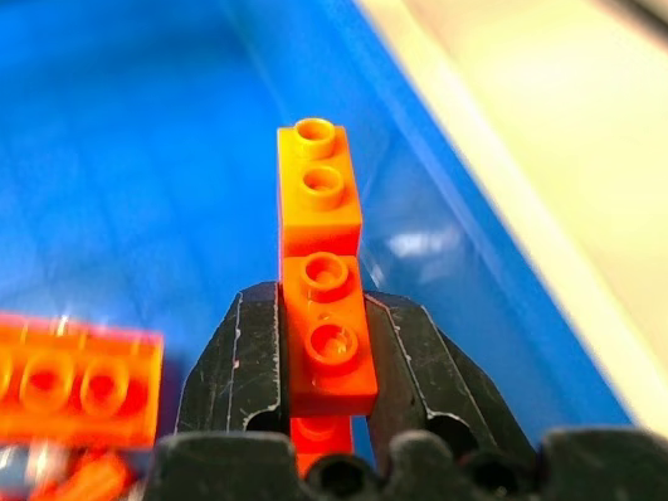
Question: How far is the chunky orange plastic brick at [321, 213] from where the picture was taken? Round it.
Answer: 4 inches.

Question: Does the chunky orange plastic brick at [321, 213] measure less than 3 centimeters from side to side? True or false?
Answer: True.

